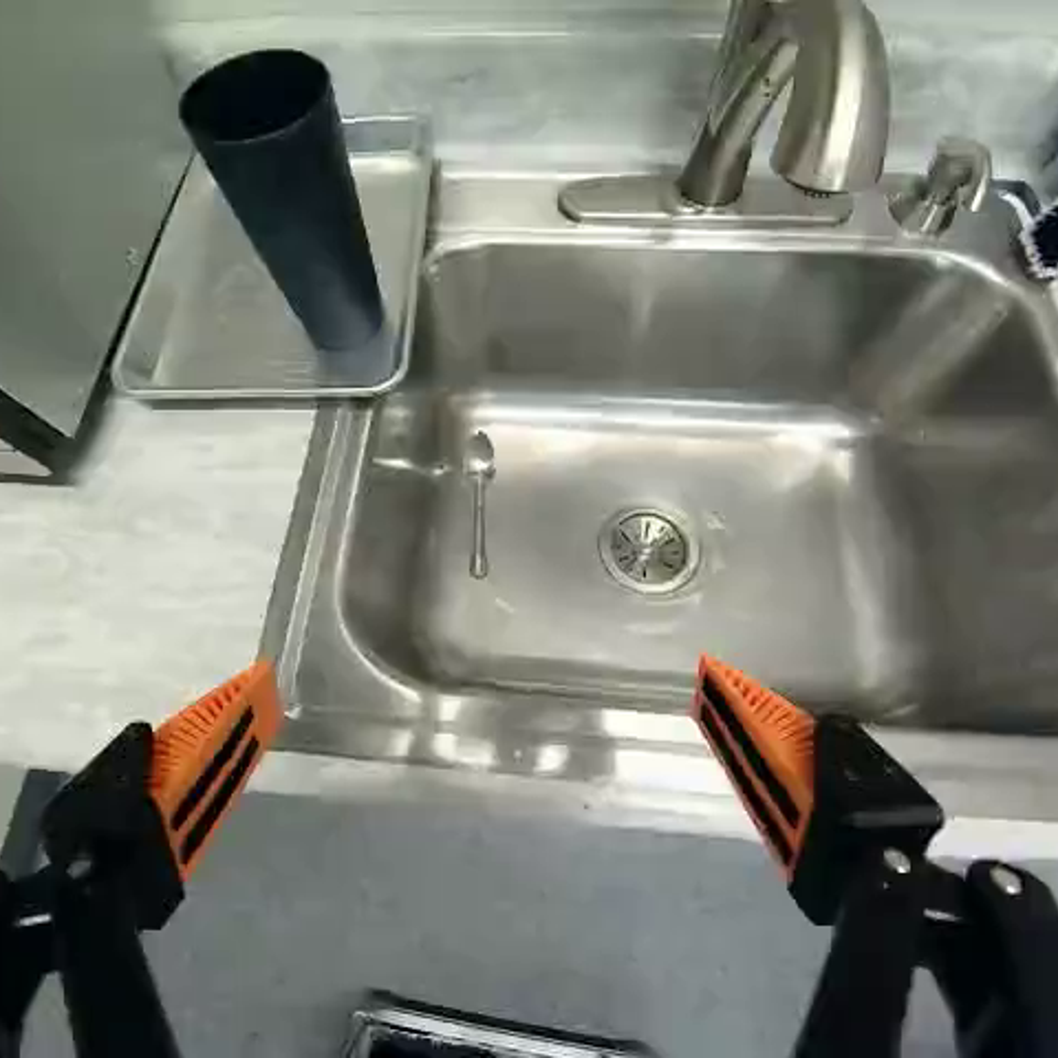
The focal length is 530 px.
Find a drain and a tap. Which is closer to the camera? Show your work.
Drain: at (649, 552), depth ≈ 57.9 cm
Tap: at (821, 45), depth ≈ 23.5 cm
Comparison: 23.5 < 57.9
Answer: tap
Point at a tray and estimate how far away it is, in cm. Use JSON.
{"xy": [212, 331], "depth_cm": 44.7}
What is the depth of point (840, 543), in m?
0.559
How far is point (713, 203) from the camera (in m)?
0.457
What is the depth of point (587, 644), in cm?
54.2
